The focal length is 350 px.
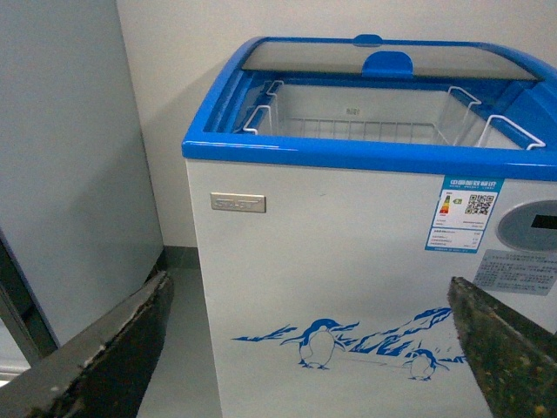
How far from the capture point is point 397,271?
1.514 feet

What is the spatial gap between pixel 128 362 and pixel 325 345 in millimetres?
521

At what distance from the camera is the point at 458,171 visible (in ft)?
1.236

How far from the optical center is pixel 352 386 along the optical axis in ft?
1.975

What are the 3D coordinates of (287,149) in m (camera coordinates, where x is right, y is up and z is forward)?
(0.011, 0.073, 0.396)

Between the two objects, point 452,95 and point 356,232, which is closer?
point 356,232

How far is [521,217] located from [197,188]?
0.387 metres

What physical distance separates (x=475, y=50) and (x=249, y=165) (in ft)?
1.845

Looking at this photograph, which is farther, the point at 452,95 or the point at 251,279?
the point at 452,95

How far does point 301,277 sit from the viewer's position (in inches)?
19.18

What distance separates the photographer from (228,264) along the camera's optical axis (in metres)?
0.494

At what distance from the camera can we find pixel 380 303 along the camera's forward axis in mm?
493

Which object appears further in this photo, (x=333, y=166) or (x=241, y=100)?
(x=241, y=100)

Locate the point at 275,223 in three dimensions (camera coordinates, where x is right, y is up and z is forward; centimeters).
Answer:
(-0.4, -1.2, 45.1)

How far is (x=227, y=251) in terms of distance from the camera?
48.3cm

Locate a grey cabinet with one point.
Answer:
(70, 156)

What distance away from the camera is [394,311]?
0.498m

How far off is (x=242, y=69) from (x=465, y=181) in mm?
407
